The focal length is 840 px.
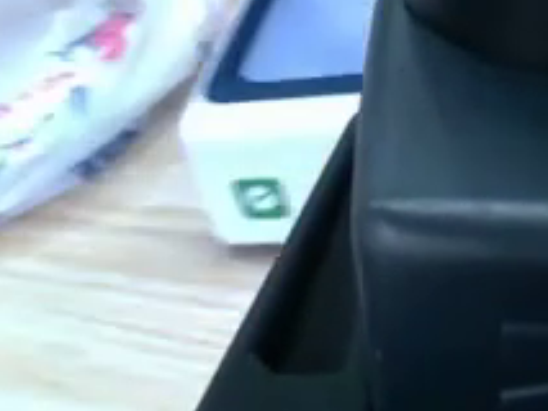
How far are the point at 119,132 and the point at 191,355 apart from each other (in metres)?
0.142

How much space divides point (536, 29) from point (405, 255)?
0.021 m

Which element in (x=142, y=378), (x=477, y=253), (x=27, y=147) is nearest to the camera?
(x=477, y=253)

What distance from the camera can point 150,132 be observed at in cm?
43.1

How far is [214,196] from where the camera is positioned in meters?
0.325

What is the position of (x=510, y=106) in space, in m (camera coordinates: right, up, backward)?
(0.018, 0.007, -0.062)

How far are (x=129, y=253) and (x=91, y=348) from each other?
47 millimetres

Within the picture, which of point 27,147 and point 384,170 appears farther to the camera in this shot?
point 27,147

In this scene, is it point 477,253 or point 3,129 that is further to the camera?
point 3,129

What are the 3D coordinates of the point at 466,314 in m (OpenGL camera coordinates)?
(0.013, -0.008, -0.059)

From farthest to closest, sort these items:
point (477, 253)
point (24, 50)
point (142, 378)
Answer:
point (24, 50) → point (142, 378) → point (477, 253)

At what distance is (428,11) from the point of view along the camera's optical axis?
7.0 centimetres

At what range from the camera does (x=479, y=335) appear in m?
0.060

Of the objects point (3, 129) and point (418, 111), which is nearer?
point (418, 111)

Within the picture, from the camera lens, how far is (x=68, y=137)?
0.395 metres

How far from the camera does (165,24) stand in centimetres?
43.8

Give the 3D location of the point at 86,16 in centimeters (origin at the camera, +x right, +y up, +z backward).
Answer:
(-11.2, 11.8, -56.0)

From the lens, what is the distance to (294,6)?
0.343 metres

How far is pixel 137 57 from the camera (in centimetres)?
42.2

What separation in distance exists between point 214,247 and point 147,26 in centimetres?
14.4

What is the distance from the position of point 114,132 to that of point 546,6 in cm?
36.2

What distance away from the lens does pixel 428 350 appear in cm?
6.2

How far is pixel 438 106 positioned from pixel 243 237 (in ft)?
0.880
